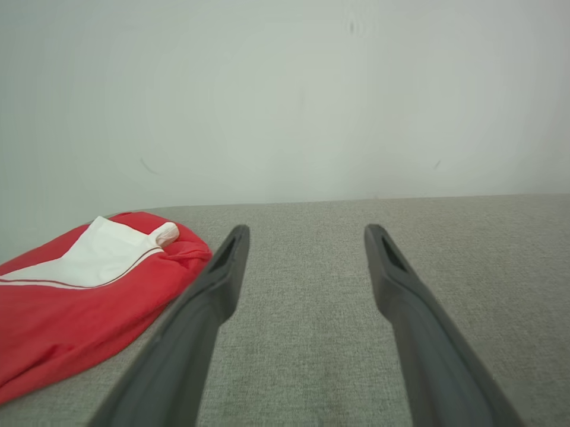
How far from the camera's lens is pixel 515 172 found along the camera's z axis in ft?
1.754

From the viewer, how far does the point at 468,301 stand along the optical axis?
21.0 centimetres

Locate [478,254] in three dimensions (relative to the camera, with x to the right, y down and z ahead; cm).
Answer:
(18.2, 3.9, 25.9)

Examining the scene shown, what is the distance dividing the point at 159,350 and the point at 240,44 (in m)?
0.510

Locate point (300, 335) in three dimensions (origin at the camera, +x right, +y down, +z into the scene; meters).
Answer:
(0.010, 0.085, 0.195)

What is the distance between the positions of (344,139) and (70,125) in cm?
48.9

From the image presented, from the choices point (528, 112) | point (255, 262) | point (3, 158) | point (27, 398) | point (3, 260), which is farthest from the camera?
point (3, 260)

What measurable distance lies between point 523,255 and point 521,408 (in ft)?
0.525

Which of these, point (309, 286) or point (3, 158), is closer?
point (309, 286)

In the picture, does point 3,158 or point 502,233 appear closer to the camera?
point 502,233

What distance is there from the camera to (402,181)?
552 mm

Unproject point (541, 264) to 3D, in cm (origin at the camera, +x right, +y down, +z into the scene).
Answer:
(23.2, 4.6, 24.0)

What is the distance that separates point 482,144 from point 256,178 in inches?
16.85

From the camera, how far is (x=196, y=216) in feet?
1.275

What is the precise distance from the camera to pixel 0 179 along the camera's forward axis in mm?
570

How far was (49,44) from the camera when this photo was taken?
0.478 meters

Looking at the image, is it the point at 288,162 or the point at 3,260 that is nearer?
the point at 288,162

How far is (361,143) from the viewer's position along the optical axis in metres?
0.526

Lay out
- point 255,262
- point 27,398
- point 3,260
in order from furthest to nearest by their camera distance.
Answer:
1. point 3,260
2. point 255,262
3. point 27,398

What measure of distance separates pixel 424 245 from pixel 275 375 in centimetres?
19.1

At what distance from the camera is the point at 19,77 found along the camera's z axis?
498 millimetres

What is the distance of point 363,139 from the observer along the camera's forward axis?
0.522 meters

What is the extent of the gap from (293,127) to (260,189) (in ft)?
0.433
